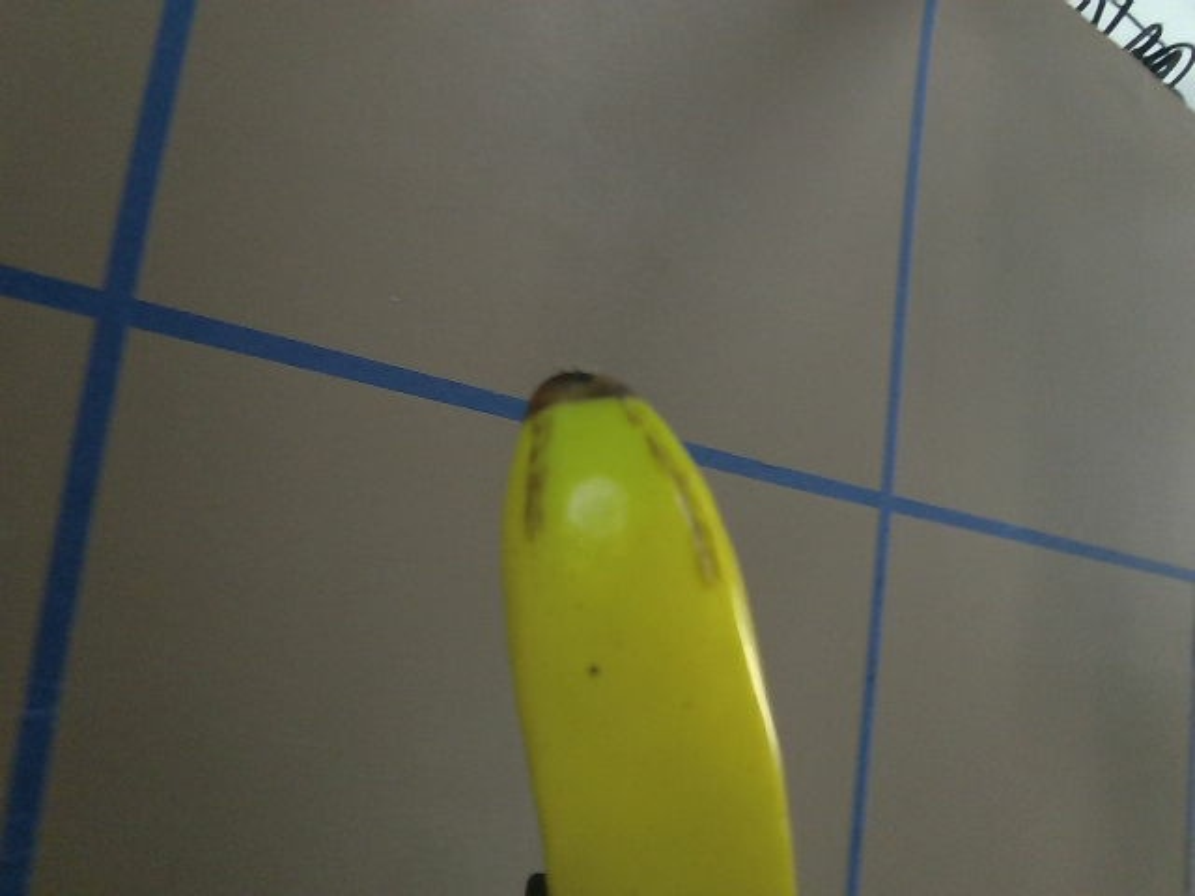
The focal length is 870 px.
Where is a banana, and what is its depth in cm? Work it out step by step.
Position in the image: (648, 736)
Endpoints: (512, 662), (752, 622)
Size in pixels = sqrt((752 - 512)^2 + (662 - 622)^2) = 243 px
Actual size: about 3.5 cm
Distance = focal length * actual size / size in pixels = 870 * 3.5 / 243 = 12.5 cm
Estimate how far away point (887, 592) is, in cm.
50.6
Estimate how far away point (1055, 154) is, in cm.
61.4
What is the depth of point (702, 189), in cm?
44.1
